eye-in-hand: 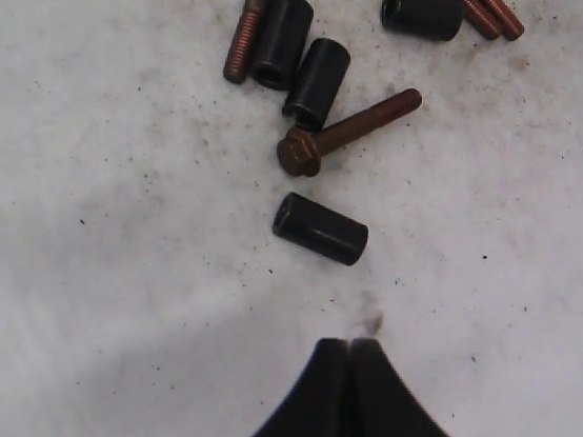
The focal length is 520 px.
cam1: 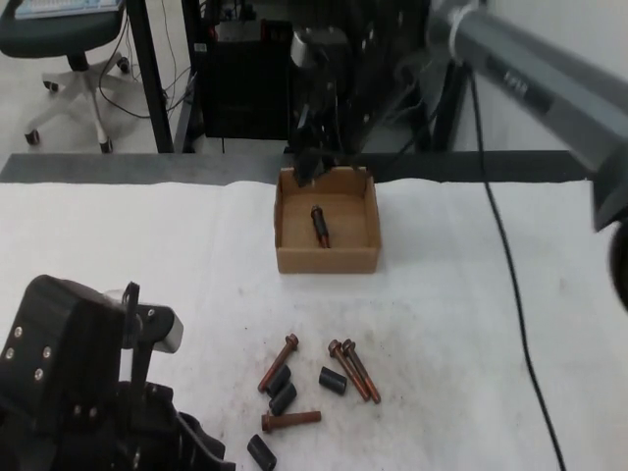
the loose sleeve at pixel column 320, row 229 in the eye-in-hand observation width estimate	17 mm
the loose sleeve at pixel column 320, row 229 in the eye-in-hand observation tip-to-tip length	36 mm
